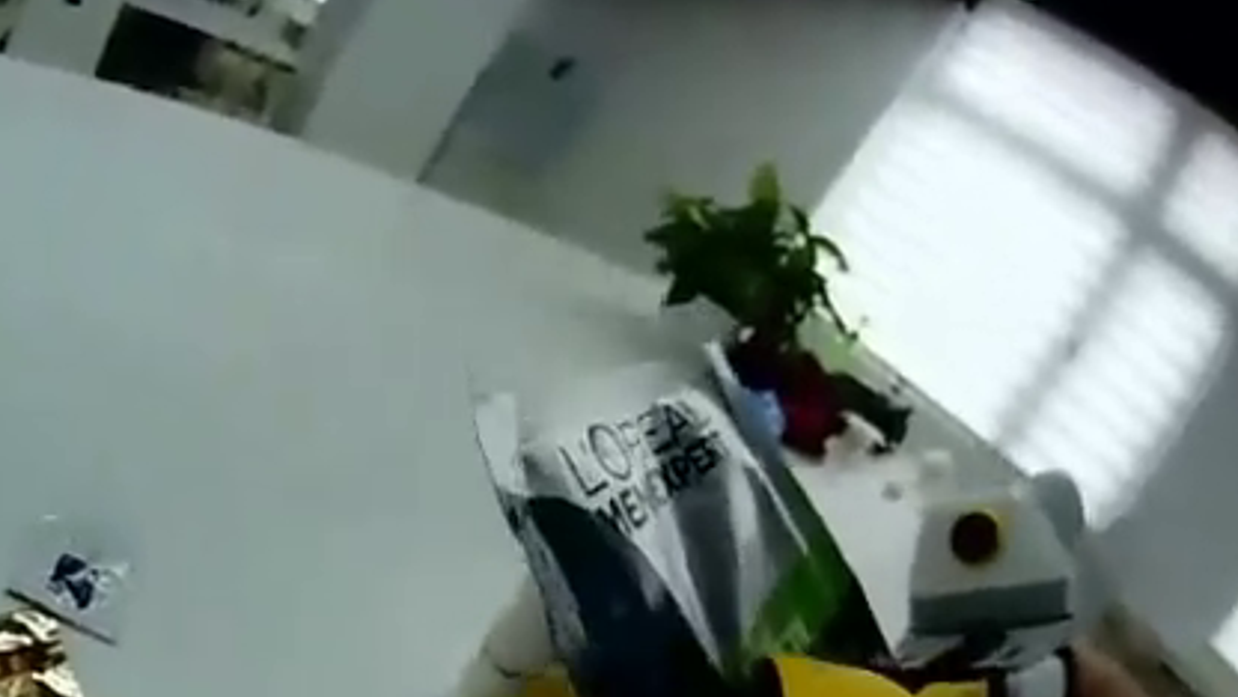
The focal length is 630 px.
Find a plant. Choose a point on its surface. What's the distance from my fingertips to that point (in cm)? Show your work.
Where the fingertips would meet: pixel (664, 635), depth ~ 12.4 cm
Plant: pixel (751, 254), depth ~ 108.6 cm
Ahead = object depth - fingertip depth = 108.6 - 12.4 = 96.2 cm
Right of the fingertips ~ 13.3 cm
Down from the fingertips ~ -29.1 cm
Straight-line distance = sqrt(ahead**2 + right**2 + down**2) = sqrt(96.2**2 + 13.3**2 + (-29.1)**2) = 101.4 cm
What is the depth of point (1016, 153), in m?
2.099
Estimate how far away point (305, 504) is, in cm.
30.9
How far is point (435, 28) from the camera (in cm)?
223.2
